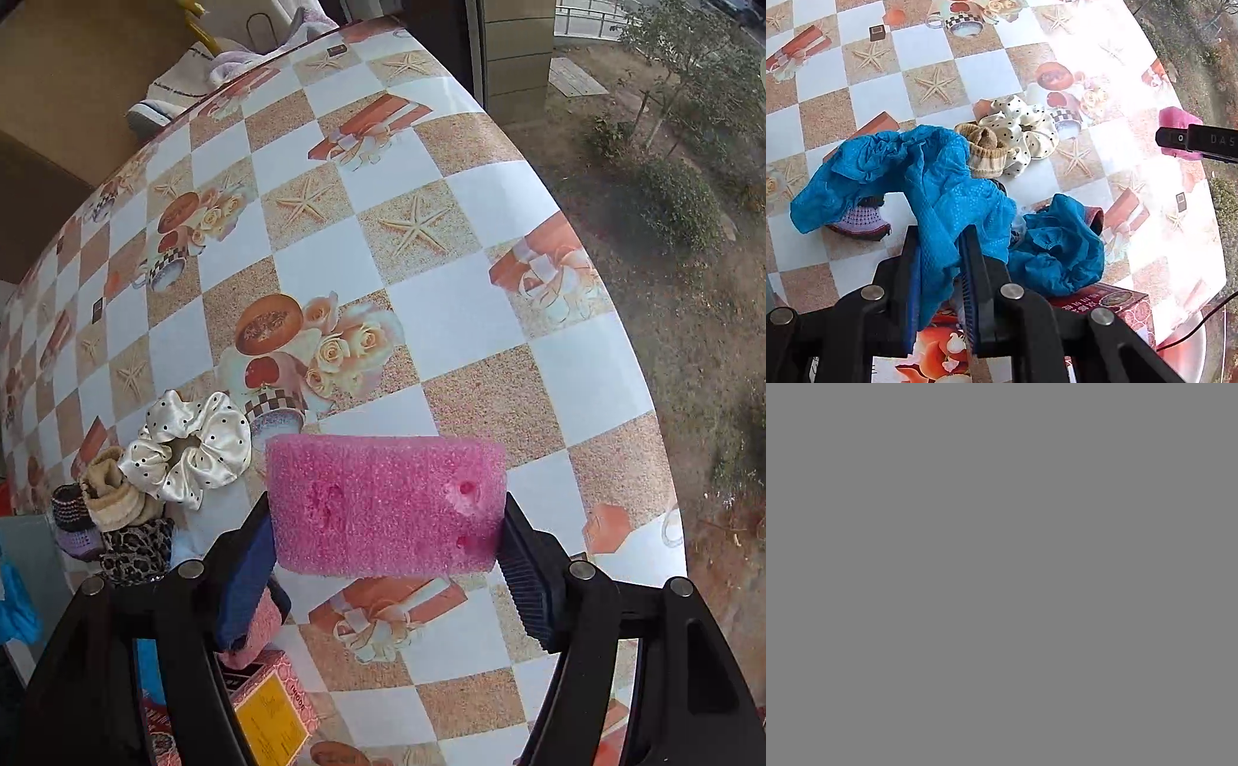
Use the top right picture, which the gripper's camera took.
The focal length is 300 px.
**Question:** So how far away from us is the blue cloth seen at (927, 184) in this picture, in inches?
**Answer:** Estimated at 4.9 inches.

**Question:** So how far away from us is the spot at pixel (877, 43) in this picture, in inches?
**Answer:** Estimated at 12.1 inches.

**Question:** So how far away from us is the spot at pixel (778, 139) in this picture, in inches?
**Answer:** Estimated at 10.5 inches.

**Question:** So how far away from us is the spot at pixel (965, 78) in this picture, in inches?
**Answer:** Estimated at 12.8 inches.

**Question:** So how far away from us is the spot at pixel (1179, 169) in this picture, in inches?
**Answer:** Estimated at 14.8 inches.

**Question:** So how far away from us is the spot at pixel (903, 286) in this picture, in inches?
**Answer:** Estimated at 3.2 inches.

